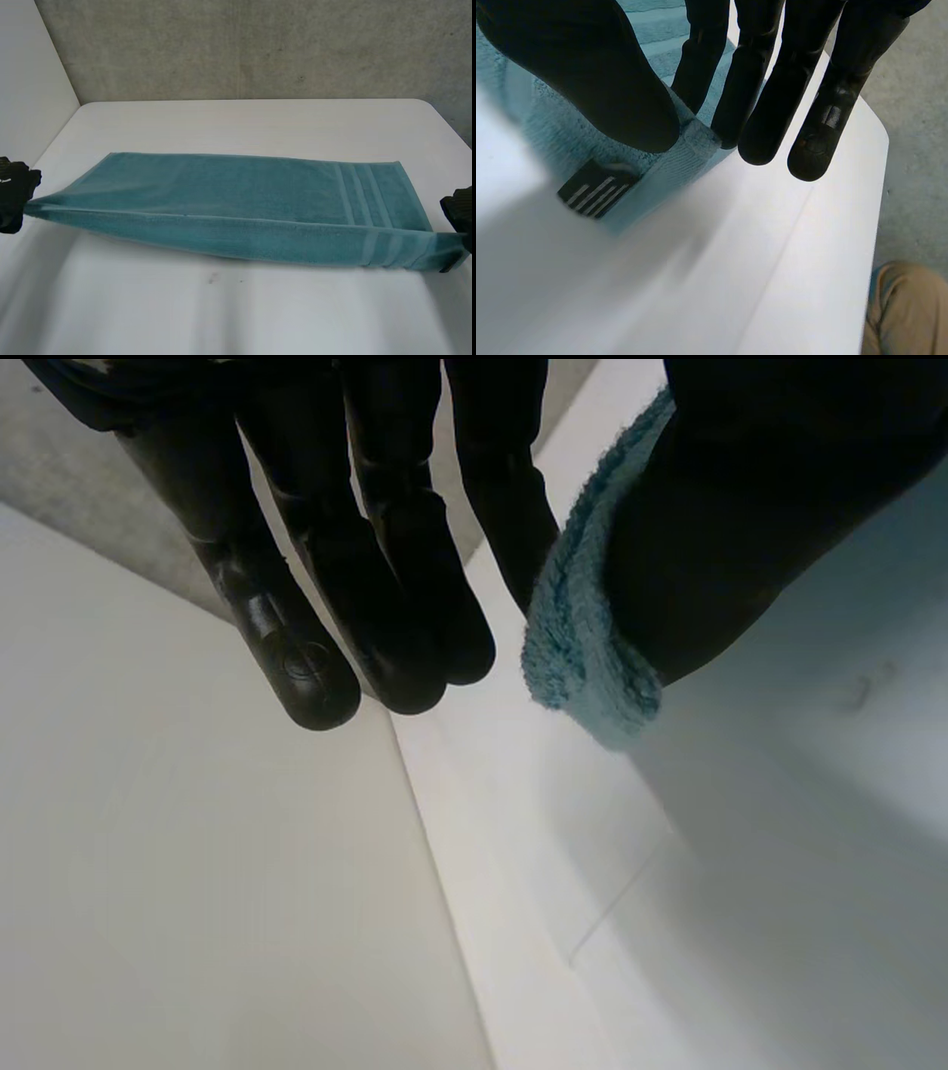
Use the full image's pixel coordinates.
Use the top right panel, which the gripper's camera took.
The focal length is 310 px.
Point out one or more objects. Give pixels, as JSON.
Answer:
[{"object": "black label", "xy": [596, 189]}]

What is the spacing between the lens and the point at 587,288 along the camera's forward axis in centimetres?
17.1

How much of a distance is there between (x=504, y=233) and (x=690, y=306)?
0.397 feet

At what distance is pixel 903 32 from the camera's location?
1.935ft

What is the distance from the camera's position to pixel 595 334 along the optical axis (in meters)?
0.17

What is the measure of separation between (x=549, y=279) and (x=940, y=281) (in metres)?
0.62

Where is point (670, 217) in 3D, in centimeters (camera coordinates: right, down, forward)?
(-3.0, 2.9, 22.3)

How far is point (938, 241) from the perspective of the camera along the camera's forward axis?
2.541ft

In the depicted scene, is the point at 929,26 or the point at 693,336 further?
the point at 929,26

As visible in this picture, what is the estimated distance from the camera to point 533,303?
0.507 ft

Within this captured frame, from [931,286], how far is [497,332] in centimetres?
61.8

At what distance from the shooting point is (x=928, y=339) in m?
0.47

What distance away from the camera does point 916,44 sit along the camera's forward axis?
1.934 ft

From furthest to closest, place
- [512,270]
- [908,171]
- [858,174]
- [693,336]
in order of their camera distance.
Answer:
1. [908,171]
2. [858,174]
3. [693,336]
4. [512,270]

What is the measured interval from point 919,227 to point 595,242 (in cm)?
85.6

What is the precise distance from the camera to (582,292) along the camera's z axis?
169mm

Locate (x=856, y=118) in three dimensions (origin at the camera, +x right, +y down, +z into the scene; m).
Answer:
(0.289, -0.117, 0.598)

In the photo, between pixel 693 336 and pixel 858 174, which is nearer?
pixel 693 336
